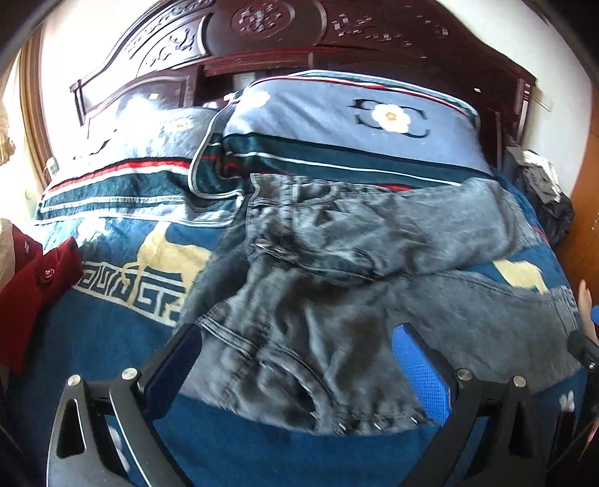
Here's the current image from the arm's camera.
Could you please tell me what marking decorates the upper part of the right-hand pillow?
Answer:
It has a pale flower with dark curved shapes around it.
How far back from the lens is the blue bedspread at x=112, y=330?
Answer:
Approximately 7.7 in.
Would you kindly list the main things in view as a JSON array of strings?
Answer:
["headboard", "pillows", "bedspread", "grey garment", "red cloth item", "dark bundle beside the bed", "gripper jaws"]
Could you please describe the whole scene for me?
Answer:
A bed with a carved dark wooden headboard is covered in blue bedding, with two pillows at the top. A dark grey garment is laid out across the middle of the bed, and something red lies at the left edge. The two jaws of a gripper reach in from the bottom of the view.
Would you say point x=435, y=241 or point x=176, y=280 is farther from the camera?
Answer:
Point x=435, y=241.
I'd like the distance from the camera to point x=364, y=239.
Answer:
Approximately 10.7 in.
